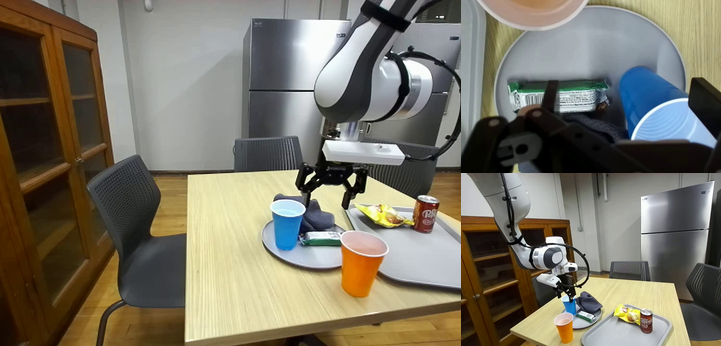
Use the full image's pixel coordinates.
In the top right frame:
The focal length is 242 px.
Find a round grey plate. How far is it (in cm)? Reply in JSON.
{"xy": [596, 44], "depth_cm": 31.8}
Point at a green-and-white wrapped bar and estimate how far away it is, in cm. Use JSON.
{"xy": [577, 98], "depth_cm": 31.7}
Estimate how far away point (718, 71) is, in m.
0.35
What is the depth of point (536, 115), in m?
0.11
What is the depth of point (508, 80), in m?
0.32
